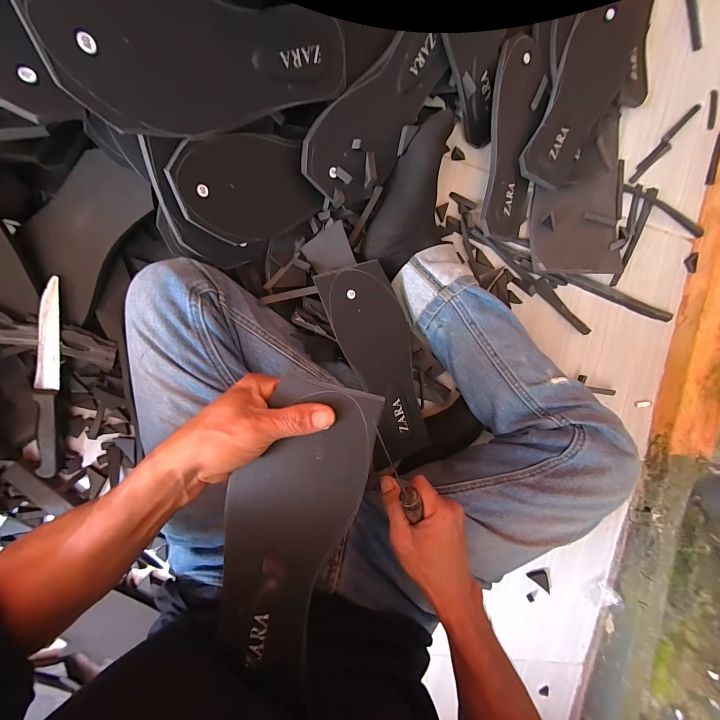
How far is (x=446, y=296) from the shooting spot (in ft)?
1.346

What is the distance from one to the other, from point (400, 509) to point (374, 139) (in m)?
0.429

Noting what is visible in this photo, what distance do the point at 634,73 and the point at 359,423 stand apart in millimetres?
681

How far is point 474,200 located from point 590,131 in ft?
0.640

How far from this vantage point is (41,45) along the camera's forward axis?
214mm

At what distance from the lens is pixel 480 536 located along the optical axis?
359 millimetres

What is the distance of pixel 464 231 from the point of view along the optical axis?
47.2 centimetres

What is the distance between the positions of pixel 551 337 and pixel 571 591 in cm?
45.8

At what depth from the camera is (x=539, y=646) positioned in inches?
22.52

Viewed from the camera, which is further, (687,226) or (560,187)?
(687,226)

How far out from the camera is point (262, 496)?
24.9 cm

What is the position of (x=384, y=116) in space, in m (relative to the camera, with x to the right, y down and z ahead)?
(0.029, -0.299, 0.388)

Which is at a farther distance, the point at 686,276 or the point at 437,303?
the point at 686,276

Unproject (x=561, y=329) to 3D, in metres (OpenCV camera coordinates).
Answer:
(0.332, -0.050, 0.523)

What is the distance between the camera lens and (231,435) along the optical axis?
223 mm

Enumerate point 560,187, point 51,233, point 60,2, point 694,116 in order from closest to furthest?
1. point 60,2
2. point 51,233
3. point 560,187
4. point 694,116

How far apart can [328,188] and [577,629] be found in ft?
2.787

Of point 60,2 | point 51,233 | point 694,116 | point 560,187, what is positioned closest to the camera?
point 60,2

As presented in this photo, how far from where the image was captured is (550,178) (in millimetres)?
464

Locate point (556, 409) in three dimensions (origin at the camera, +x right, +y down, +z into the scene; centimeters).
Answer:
(23.7, 6.0, 38.3)

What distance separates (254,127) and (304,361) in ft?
0.871

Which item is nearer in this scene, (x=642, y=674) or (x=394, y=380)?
(x=394, y=380)

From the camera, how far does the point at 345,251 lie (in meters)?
0.409
